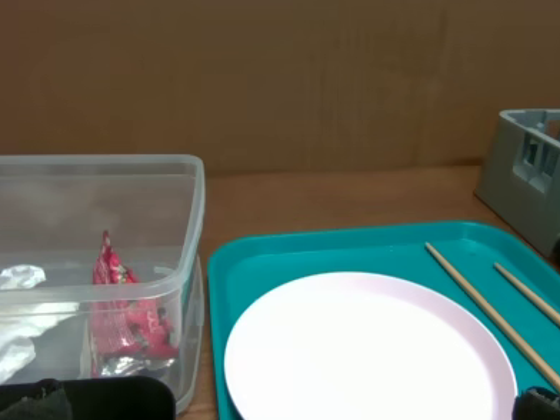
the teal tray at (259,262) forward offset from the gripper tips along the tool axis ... 30.6 cm
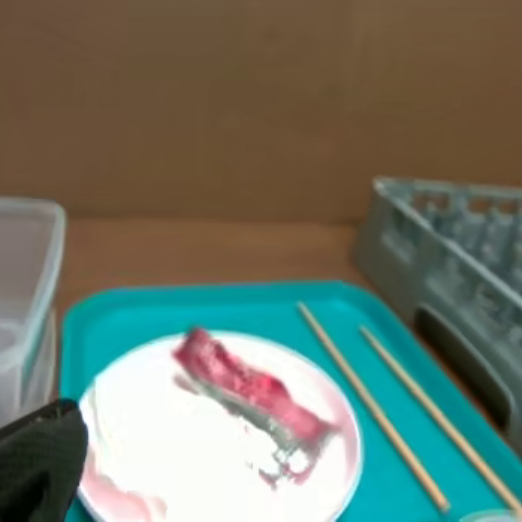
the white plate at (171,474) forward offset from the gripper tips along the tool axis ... 13.6 cm
